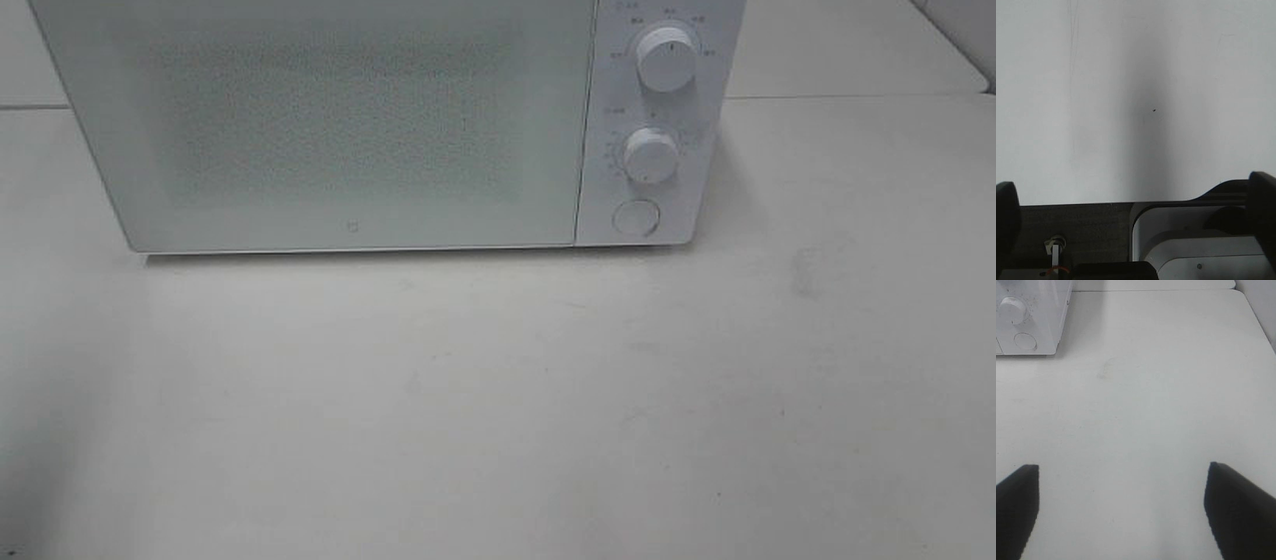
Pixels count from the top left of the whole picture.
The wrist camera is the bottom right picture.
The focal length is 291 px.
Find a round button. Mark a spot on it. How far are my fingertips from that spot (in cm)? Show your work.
Where the fingertips would meet: at (1122, 484), depth ≈ 12.0 cm
Round button: at (1024, 340), depth ≈ 49.2 cm
Forward = object depth - fingertip depth = 49.2 - 12.0 = 37.2 cm
Right of the fingertips ≈ -16.4 cm
Down from the fingertips ≈ -14.6 cm
Distance = sqrt(forward^2 + right^2 + down^2) = sqrt(37.2^2 + (-16.4)^2 + (-14.6)^2) = 43.2 cm
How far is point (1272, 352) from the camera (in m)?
0.543
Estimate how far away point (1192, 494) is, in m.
0.366
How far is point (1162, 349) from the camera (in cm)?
54.7
